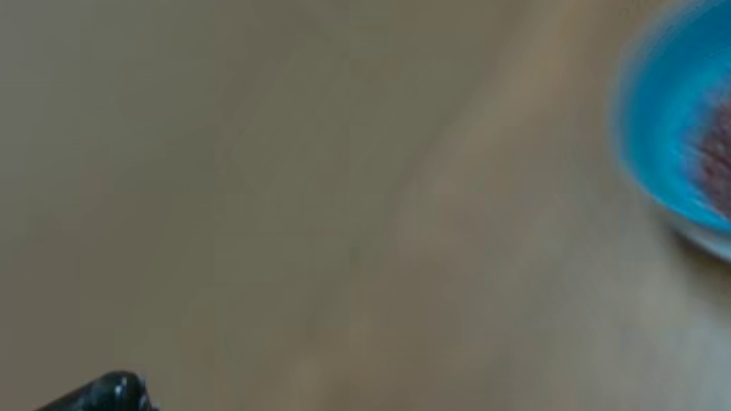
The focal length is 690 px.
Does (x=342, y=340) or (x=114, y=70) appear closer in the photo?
(x=114, y=70)

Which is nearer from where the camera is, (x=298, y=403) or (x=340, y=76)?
(x=340, y=76)

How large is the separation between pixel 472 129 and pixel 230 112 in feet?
0.690

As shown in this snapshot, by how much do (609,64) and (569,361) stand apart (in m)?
0.247

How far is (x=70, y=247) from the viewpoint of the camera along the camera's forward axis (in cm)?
48.9

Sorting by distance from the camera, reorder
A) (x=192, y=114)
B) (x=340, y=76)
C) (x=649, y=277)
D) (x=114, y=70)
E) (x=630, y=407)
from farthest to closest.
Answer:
1. (x=340, y=76)
2. (x=192, y=114)
3. (x=114, y=70)
4. (x=649, y=277)
5. (x=630, y=407)

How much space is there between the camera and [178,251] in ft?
1.746

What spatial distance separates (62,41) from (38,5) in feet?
0.077

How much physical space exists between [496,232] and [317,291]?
0.560 ft

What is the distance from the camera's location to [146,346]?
0.543 metres

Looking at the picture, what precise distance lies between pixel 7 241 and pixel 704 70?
45.2 centimetres

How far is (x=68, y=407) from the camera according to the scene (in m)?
0.089

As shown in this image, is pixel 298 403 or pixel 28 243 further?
pixel 298 403

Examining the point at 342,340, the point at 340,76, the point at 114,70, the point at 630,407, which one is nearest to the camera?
the point at 630,407

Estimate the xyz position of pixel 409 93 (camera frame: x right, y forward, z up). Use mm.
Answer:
(40, 600, 98)

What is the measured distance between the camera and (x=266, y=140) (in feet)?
1.771

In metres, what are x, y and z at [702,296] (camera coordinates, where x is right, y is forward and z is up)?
(0.213, 0.407, -0.058)

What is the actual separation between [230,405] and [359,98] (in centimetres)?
27.6

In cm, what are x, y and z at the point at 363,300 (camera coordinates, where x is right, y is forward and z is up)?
(0.1, 59.7, -8.0)

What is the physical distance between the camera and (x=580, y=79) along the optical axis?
55.0cm

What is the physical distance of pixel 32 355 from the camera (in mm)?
500

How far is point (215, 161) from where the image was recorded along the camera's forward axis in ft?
1.718

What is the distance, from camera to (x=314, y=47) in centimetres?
53.6
